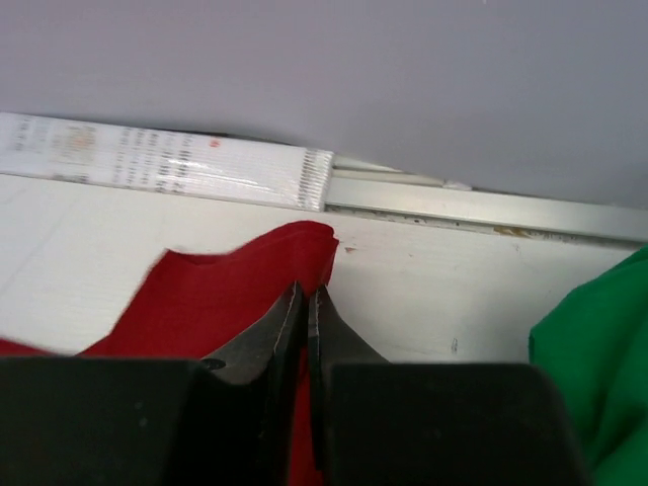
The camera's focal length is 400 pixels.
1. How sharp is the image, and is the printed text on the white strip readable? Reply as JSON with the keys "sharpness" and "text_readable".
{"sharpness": "somewhat blurry", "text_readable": false}
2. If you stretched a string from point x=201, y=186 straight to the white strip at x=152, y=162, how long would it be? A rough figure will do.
5 cm.
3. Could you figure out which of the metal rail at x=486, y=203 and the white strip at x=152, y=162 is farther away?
The white strip.
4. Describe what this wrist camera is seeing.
A dark gripper reaches in from the bottom of the view, with red fabric at its tips and green fabric at the right edge. Behind them is a white surface, with a pale metal strip and a white printed strip running along the base of a plain grey panel.
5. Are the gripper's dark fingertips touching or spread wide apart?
The fingertips are close together, nearly or fully touching, rather than spread wide apart.
